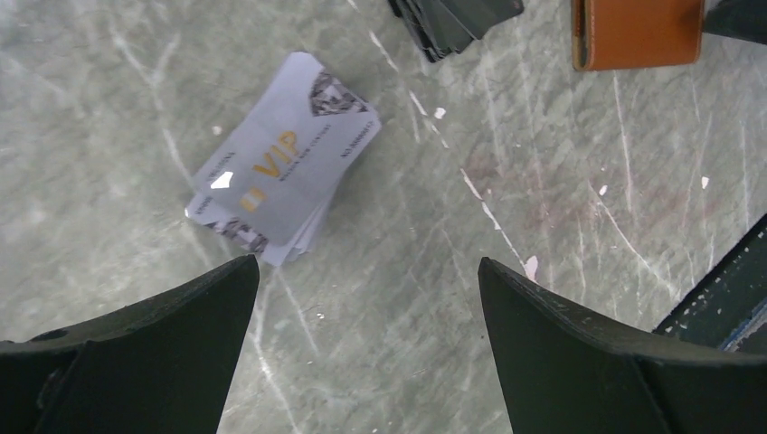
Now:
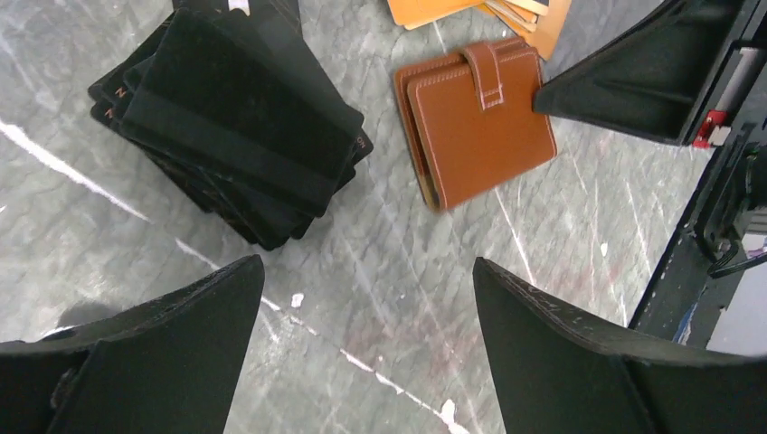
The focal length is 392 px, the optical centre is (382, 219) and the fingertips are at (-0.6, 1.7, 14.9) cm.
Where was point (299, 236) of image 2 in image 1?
[457, 54]
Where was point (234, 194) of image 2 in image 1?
out of view
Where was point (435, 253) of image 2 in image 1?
[552, 120]
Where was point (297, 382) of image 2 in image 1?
[424, 179]
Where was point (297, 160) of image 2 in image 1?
out of view
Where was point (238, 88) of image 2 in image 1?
out of view
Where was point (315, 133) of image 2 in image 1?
out of view
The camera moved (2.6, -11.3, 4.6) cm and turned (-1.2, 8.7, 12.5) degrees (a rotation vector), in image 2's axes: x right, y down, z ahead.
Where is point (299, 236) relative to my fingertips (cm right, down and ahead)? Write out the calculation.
In image 1: (457, 54)
Lens distortion: small
Corrected for the turn = (457, 54) rotated by (1.2, -8.7, -12.5) degrees = (359, 40)
Shift in y = 40 - 236 = -196 px
Pixels from centre = 40 - 219 = -179 px
Depth = (focal length * move down - pixels from centre * move ahead) / shift = (392 * (-11.3) - (-179) * 4.6) / (-196) = (-4429.6 - (-823.4)) / (-196) = -3606.2 / (-196) = 18.4 cm
Right of the camera = (x - centre x) * depth / focal length = (299 - 382) * 18.4 / 392 = -3.9 cm
Down from the camera = (y - centre y) * depth / focal length = (236 - 219) * 18.4 / 392 = 0.8 cm
From the fingertips = (right, down, depth) - fingertips = (-3.9, 0.8, 18.4) - (-0.6, 1.7, 14.9) = (-3.3, -0.9, 3.5) cm
Between the fingers? no
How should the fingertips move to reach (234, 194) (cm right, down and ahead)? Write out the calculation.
In image 1: out of view, so can't triangulate
Estimated depth ≈ 16.2 cm
Right of the camera = (x - centre x) * depth / focal length = (234 - 382) * 16.2 / 392 = -6.1 cm
Down from the camera = (y - centre y) * depth / focal length = (194 - 219) * 16.2 / 392 = -1.0 cm
From the fingertips = (right, down, depth) - fingertips = (-6.1, -1.0, 16.2) - (-0.6, 1.7, 14.9) = (-5.5, -2.7, 1.3) cm
Between the fingers? no
